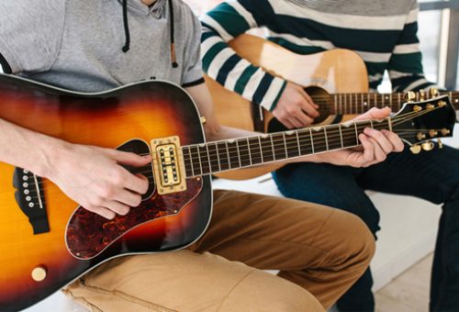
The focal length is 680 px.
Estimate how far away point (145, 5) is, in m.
1.17
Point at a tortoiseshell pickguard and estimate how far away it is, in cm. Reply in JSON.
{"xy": [109, 231], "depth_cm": 108.8}
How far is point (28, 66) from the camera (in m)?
1.07
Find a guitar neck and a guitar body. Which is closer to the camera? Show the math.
Guitar neck: pixel (274, 146), depth ≈ 116.8 cm
Guitar body: pixel (294, 71), depth ≈ 159.7 cm
Comparison: 116.8 < 159.7
Answer: guitar neck
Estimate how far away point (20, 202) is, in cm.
104.4
